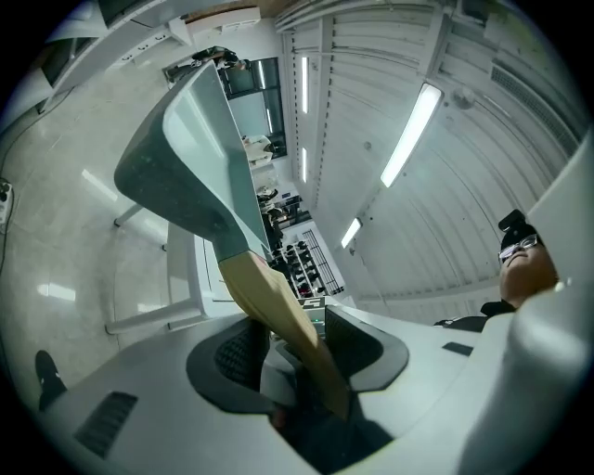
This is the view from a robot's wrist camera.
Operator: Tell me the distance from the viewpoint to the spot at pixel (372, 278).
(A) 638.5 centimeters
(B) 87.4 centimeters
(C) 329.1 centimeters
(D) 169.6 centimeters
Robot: (C)
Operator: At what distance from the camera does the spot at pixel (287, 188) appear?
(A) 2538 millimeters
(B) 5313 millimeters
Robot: (B)
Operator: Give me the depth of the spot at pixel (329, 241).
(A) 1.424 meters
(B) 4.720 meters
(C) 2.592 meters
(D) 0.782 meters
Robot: (B)
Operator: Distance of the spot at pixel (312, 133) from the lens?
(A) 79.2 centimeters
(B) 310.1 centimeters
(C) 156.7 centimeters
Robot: (B)
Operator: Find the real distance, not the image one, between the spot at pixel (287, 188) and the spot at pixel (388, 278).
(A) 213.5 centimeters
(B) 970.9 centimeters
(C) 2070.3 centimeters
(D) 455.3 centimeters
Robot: (D)
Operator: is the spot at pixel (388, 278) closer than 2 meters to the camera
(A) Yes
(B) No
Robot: (B)
